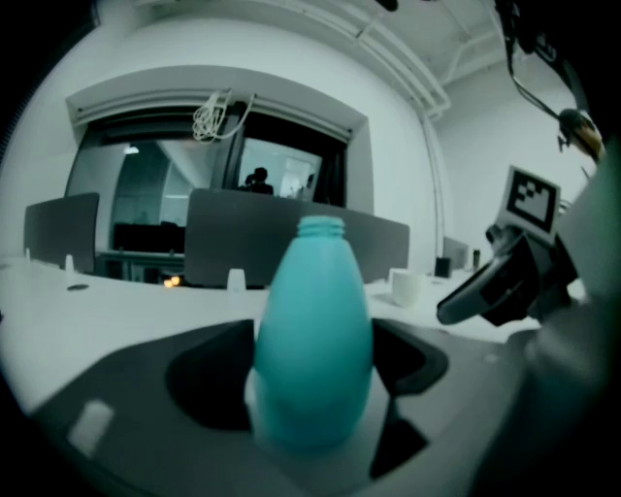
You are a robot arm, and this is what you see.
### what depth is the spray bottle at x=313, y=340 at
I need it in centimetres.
The depth at the spray bottle at x=313, y=340 is 5.3 cm.

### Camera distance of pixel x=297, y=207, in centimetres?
The distance from the camera to pixel x=297, y=207 is 38.2 cm.

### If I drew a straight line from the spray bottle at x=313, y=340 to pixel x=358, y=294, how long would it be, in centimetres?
Taking depth into account, the spray bottle at x=313, y=340 and pixel x=358, y=294 are 2.9 cm apart.

